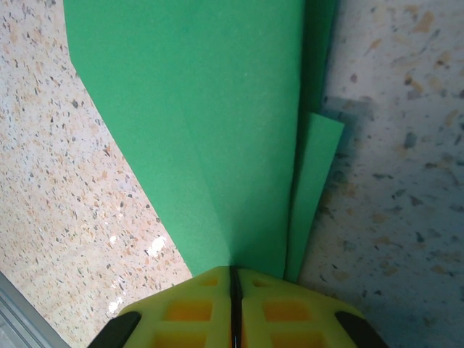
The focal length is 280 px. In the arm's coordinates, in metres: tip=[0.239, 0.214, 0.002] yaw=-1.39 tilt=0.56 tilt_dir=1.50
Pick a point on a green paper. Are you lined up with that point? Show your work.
Green paper: at (192, 81)
Spot straight below the gripper: (237, 281)
Error right in the image ≈ -0.012 m
Error up in the image ≈ 0.062 m
Image right, in the arm's axes = (cos(yaw), sin(yaw)) = (cos(-1.39), sin(-1.39)) = (0.180, -0.984)
Image up, in the arm's axes = (-sin(yaw), cos(yaw)) = (0.984, 0.180)
Move = error right × image right + error up × image up = -0.012 × (0.180, -0.984) + 0.062 × (0.984, 0.180) = (0.059, 0.023) m
Target = tip + move = (0.239, 0.214) + (0.059, 0.023) = (0.298, 0.237) m
Distance to move = √(0.059² + 0.023²) = 0.063 m
Lined up (within 0.02 m)? 0.063 ≥ 0.02, so no
